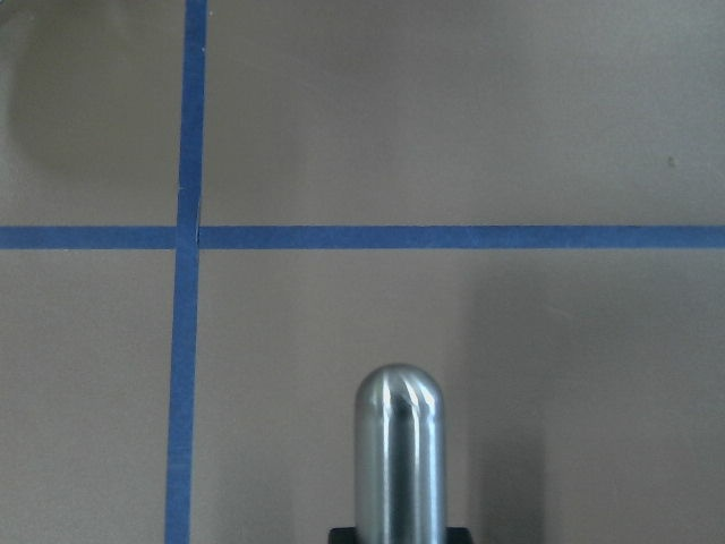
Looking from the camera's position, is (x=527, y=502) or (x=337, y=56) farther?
(x=337, y=56)

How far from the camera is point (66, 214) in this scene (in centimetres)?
22.2

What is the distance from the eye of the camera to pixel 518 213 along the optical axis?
8.71 inches

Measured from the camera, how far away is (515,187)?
0.222 meters

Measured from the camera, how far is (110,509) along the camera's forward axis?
20.8cm

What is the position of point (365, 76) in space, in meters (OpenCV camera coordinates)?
(0.001, -0.086, 0.228)

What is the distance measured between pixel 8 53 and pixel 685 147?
297 mm

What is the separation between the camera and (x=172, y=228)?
0.221 metres

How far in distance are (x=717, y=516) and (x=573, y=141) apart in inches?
6.36

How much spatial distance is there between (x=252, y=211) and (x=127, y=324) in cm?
6.9

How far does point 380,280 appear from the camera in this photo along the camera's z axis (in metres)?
0.218

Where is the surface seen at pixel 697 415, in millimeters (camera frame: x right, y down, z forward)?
(134, 56, 211)

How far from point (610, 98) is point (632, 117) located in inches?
0.50

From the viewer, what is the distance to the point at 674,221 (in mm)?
220

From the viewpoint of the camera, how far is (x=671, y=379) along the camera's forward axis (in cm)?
21.3

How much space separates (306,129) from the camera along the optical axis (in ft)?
0.741

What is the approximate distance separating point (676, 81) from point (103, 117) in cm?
24.8

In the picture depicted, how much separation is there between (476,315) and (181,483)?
136mm

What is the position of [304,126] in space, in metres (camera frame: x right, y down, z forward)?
(-0.025, -0.064, 0.226)
